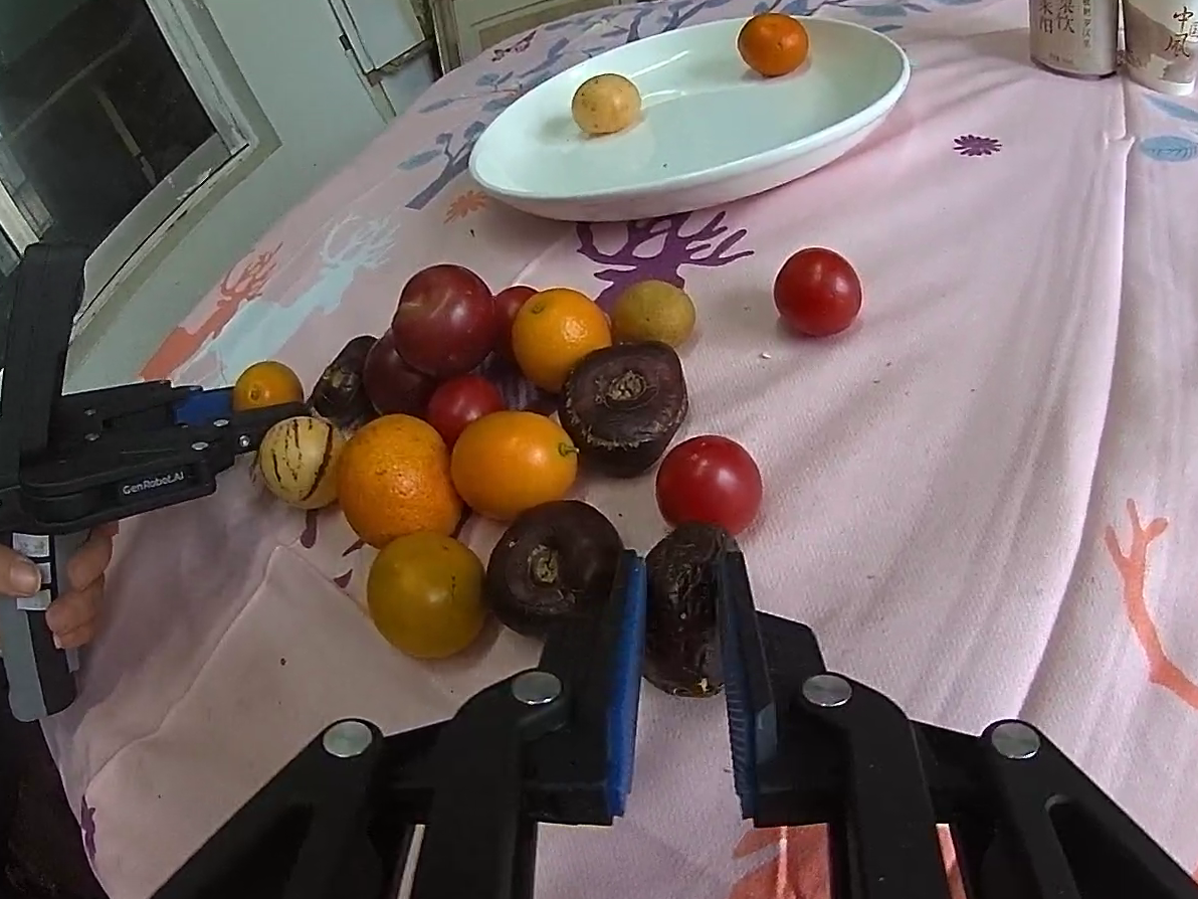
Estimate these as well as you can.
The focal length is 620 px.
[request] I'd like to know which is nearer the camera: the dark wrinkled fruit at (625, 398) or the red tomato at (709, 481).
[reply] The red tomato.
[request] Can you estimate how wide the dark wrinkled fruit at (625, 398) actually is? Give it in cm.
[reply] 4cm.
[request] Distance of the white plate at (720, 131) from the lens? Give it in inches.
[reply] 13in.
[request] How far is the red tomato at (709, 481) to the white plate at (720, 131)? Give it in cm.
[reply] 24cm.
